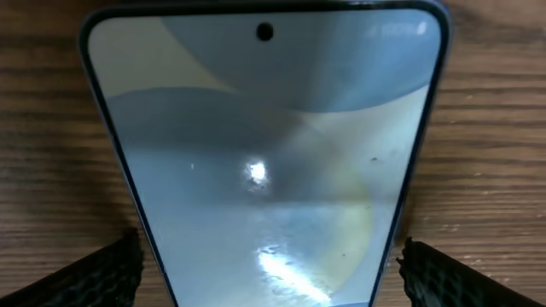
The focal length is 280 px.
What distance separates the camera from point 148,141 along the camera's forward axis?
0.073 m

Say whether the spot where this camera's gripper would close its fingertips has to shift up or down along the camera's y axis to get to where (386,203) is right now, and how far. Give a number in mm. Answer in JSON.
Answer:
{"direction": "up", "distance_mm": 18}

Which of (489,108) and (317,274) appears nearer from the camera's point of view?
(489,108)

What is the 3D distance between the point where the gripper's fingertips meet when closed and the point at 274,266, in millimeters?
9

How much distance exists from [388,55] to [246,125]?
0.038 meters

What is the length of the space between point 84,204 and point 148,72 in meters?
0.051

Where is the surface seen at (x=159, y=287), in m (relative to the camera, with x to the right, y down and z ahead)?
(-0.046, 0.054, 0.111)

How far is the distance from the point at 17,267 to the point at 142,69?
0.314 feet

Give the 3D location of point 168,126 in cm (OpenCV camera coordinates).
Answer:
(-2.7, -0.7, 7.1)

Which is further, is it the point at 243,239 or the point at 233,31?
the point at 243,239

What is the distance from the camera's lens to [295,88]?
0.067 metres

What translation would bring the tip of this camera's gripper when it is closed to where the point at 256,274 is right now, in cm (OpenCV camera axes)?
(-0.6, 1.1, 0.7)

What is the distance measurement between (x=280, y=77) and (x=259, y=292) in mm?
84

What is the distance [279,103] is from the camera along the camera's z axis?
0.069m

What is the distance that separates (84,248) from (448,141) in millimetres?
125

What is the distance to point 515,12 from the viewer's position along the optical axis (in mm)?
62

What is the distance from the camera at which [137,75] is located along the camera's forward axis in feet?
0.212

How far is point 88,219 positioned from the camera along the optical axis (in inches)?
3.54

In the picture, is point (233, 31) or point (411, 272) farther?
point (411, 272)

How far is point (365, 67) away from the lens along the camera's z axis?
6.5 cm

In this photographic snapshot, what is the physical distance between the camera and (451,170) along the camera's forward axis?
3.35 inches

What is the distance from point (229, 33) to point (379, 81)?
37mm

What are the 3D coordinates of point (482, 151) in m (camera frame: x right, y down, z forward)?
(0.062, -0.001, 0.082)

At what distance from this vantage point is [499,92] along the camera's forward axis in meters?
0.072

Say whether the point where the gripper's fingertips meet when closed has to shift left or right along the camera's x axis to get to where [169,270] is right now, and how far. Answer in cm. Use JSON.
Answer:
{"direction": "left", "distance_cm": 3.7}
